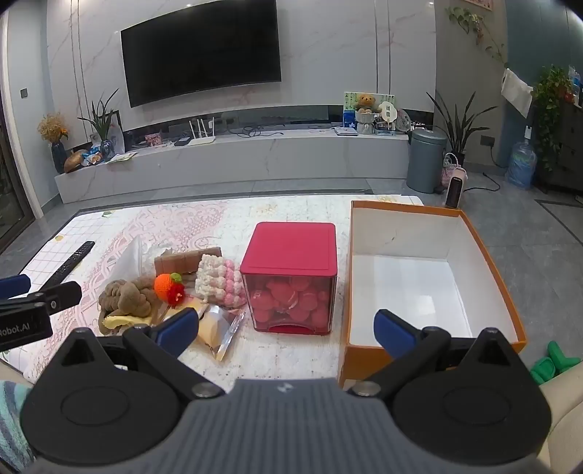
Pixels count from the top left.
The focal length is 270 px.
Q1. The surface at (306, 368) is it farther from camera than the surface at (467, 100)? Reply YES or NO.
A1. NO

Q2. Tell me how far into the scene the surface at (242, 171) sits, measured from the camera. [inches] Just the number.
A2. 72.3

Q3. Can you tell if the surface at (453, 270) is closer to the camera than the surface at (134, 210)? Reply YES or NO.
A3. YES

Q4. Of the two, the surface at (77, 246) and the surface at (161, 302), which is closest to the camera?
A4. surface at (161, 302)

